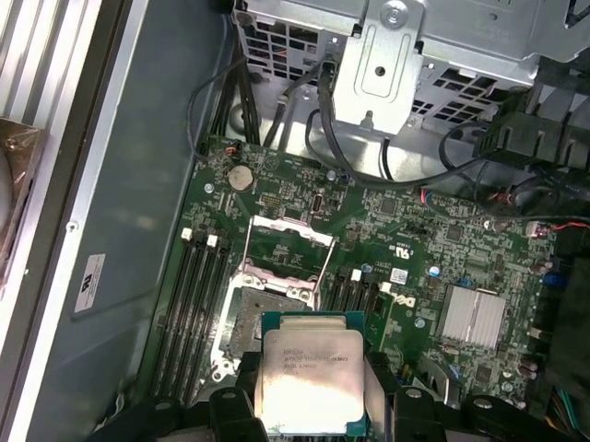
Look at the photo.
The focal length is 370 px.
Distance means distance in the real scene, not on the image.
From pixel (337, 118) to pixel (143, 23) it is 11.4cm.
From pixel (293, 195) to pixel (418, 52) it is 13.7cm.
From pixel (150, 80) to pixel (156, 230) it is 11.3cm.
The camera sees pixel (337, 118) at a depth of 22.0cm.
The camera sees pixel (143, 23) at a depth of 15.5cm.
The estimated depth of pixel (418, 52) from the camera is 22.7cm.
Relative to the camera, pixel (293, 195) sits at a depth of 30.1cm.
